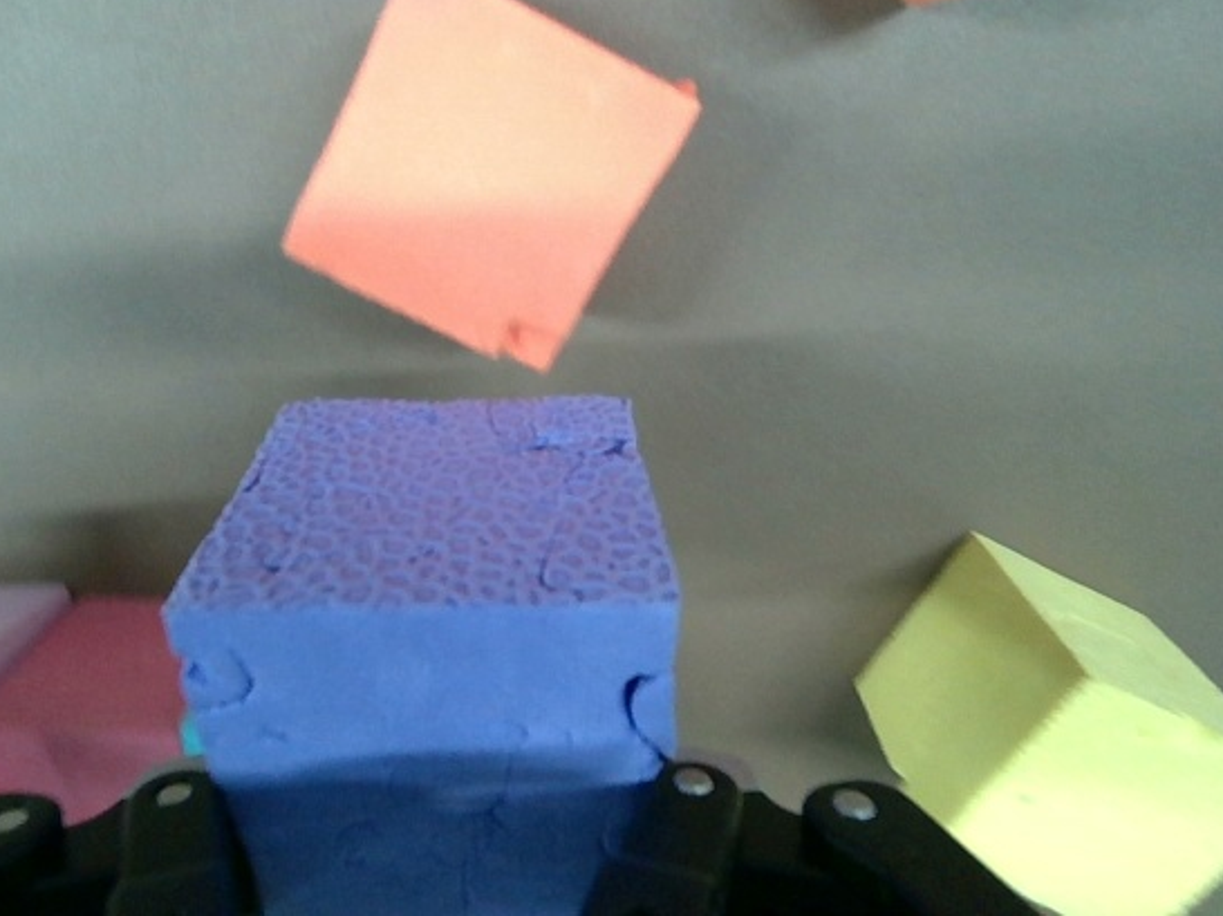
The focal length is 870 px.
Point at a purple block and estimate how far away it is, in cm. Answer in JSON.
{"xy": [424, 614], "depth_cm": 9.9}
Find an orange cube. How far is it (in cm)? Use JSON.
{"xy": [498, 153], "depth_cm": 16.2}
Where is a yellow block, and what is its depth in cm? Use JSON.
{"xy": [1040, 715], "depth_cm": 18.8}
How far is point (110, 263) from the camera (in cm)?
23.7
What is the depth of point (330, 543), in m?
0.112
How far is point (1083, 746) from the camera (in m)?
0.187
